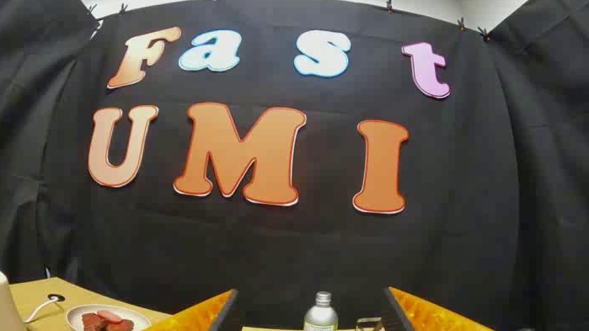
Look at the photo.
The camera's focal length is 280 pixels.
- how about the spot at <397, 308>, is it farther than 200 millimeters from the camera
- No
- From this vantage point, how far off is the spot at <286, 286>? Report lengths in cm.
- 68.6 centimeters
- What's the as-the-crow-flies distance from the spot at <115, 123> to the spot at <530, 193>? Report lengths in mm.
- 1423 millimeters
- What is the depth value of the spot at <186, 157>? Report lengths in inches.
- 30.7 inches
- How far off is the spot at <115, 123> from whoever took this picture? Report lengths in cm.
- 82.3 centimeters
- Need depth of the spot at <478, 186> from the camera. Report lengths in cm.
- 72.3 centimeters
